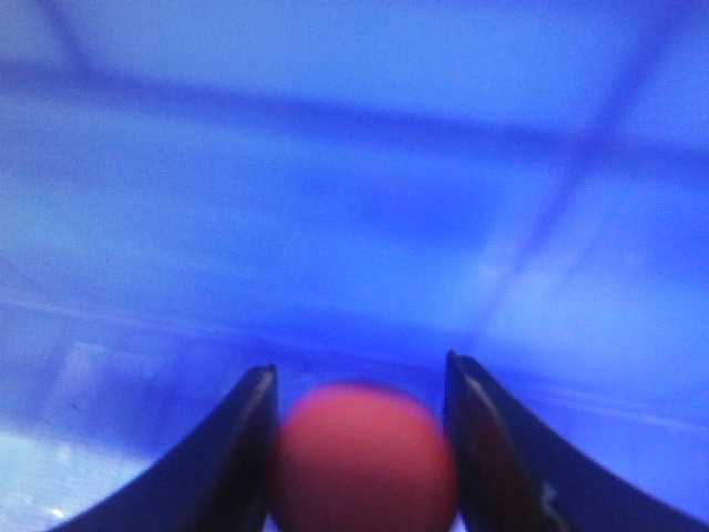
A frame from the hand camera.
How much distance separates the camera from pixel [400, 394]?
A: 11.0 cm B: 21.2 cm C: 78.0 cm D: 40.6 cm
A
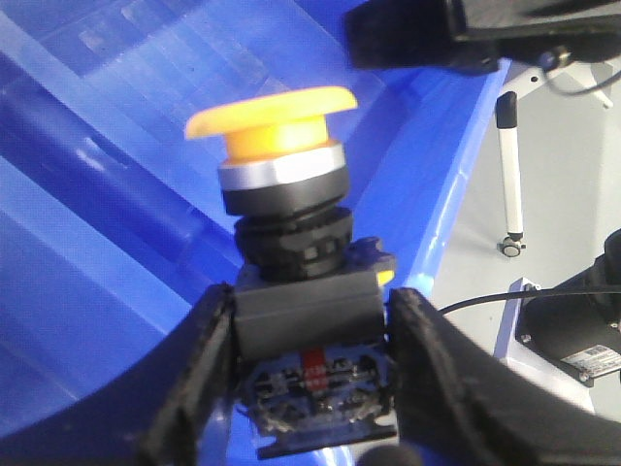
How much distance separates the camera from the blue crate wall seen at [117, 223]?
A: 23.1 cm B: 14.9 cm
A
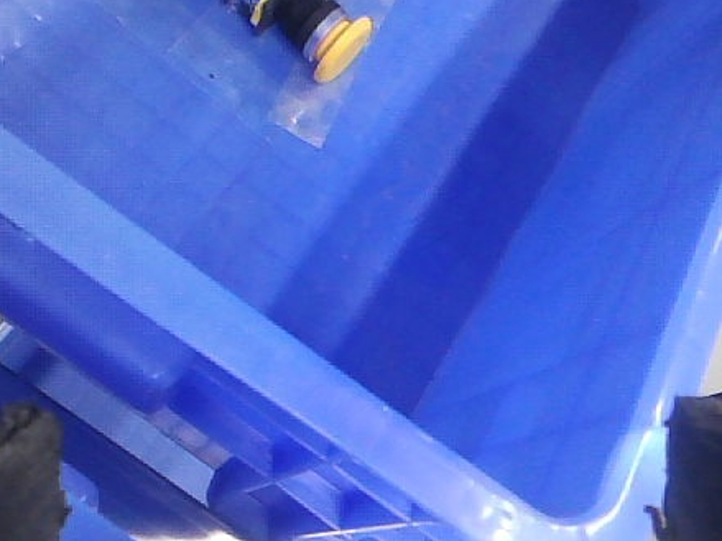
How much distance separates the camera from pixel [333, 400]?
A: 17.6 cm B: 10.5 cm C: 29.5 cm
A
